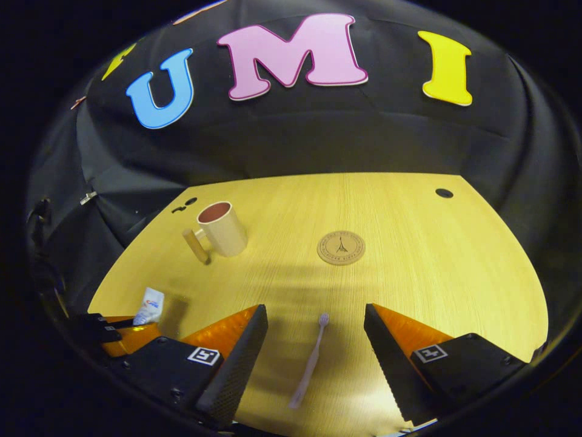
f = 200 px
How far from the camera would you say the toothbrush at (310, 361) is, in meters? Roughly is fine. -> 0.18 meters from the camera.
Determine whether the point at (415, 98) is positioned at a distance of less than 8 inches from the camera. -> nope
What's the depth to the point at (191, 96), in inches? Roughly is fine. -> The point at (191, 96) sits about 16 inches away.
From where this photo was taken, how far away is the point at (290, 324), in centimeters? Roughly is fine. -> Close to 24 centimeters.
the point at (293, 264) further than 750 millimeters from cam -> nope
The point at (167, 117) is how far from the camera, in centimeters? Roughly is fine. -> That's 45 centimeters.
